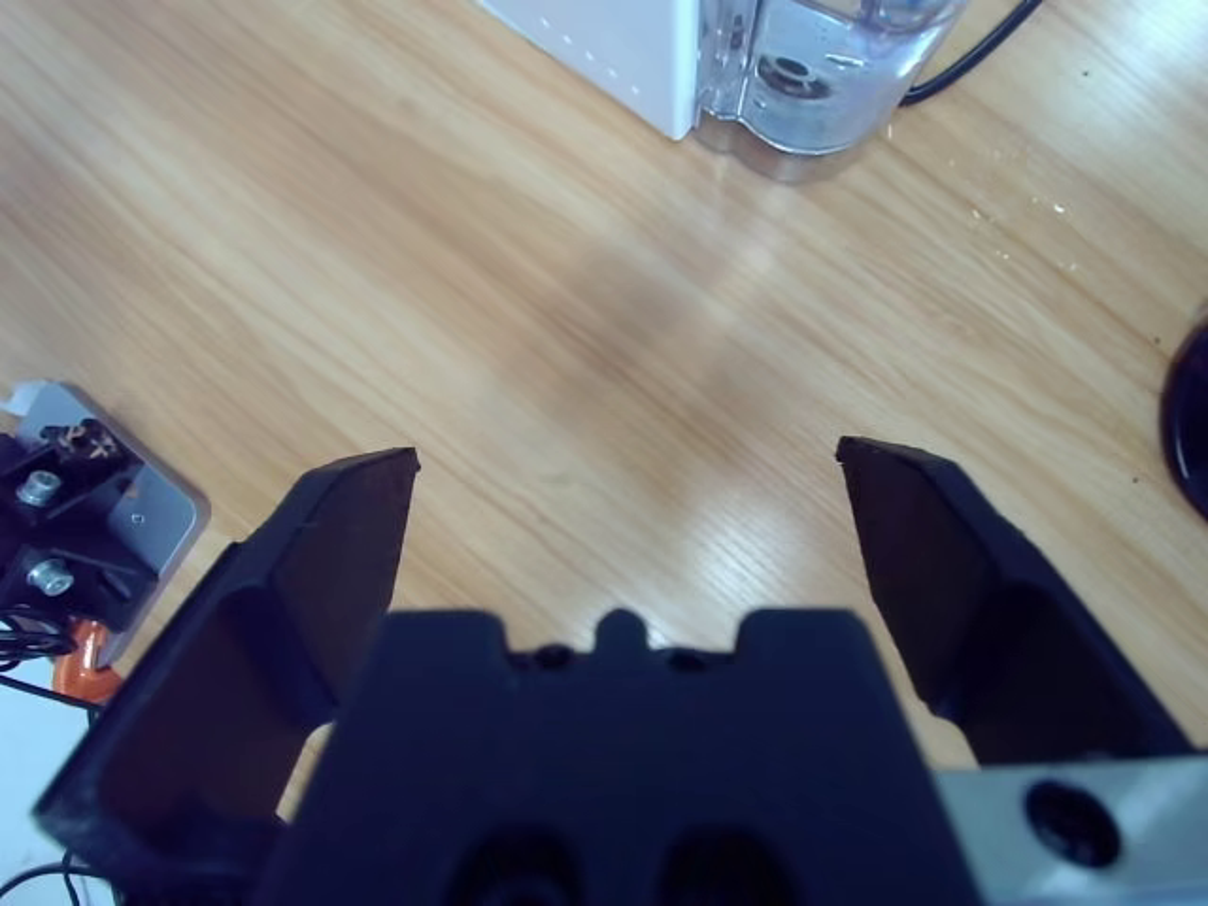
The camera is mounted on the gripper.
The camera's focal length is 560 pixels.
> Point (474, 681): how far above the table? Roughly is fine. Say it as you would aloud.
Twenty-one centimetres
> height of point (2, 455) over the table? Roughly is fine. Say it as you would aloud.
Two centimetres
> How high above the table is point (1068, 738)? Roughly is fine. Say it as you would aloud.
Nineteen centimetres
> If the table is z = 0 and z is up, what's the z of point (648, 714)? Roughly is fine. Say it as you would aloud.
Twenty-one centimetres
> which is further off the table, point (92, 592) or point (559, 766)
Point (559, 766)
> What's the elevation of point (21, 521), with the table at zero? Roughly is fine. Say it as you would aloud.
Four centimetres
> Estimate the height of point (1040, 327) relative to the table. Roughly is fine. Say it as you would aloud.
Zero centimetres
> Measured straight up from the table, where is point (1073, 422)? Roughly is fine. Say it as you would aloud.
Zero centimetres
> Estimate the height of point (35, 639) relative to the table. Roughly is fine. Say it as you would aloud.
Four centimetres
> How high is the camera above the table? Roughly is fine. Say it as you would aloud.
Twenty-six centimetres
